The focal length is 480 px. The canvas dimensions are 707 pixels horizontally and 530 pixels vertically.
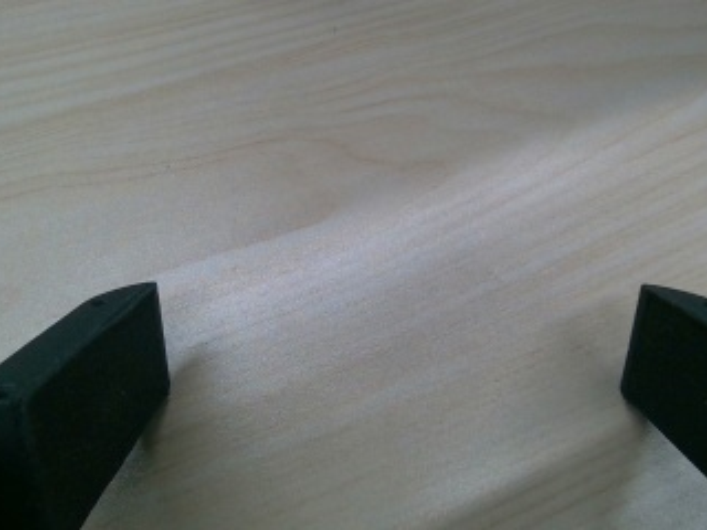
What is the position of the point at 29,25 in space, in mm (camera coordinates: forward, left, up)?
(222, 152, 112)

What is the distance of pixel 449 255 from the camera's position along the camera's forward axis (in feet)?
0.532

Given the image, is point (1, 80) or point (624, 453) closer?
point (624, 453)

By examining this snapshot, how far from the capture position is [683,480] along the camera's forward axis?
0.362 ft

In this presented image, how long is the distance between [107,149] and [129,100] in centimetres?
2.7

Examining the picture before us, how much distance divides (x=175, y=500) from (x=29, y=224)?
11.0 centimetres

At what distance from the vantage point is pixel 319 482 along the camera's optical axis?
0.420 ft

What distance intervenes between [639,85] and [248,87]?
0.165 meters

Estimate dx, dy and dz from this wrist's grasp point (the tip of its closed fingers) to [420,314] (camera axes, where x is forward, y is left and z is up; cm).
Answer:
(3.8, -1.3, -0.8)

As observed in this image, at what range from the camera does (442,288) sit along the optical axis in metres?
0.156

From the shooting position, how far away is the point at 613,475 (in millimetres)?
129

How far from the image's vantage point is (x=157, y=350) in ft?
0.336

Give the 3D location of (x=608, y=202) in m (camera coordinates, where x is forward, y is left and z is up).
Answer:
(0.173, -0.092, 0.023)

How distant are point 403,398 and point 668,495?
0.223 ft

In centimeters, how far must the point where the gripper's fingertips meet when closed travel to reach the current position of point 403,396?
4.0

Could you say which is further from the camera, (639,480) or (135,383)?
(639,480)

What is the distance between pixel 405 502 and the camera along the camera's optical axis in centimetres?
12.6

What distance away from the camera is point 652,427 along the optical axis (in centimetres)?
12.9

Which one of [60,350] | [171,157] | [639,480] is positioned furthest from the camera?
[171,157]

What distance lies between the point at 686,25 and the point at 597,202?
12.1cm

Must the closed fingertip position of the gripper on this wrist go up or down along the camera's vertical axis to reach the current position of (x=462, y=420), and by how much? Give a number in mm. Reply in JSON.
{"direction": "down", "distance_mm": 37}

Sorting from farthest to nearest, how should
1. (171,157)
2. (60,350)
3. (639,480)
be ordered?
(171,157)
(639,480)
(60,350)

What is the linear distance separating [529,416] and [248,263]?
0.098 meters

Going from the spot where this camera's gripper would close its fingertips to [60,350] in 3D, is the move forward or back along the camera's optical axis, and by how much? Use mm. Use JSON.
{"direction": "back", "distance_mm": 40}

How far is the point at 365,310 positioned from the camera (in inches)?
6.00

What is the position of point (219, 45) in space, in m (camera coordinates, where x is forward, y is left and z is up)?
(0.213, 0.060, 0.098)

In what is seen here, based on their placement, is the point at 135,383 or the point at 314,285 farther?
the point at 314,285
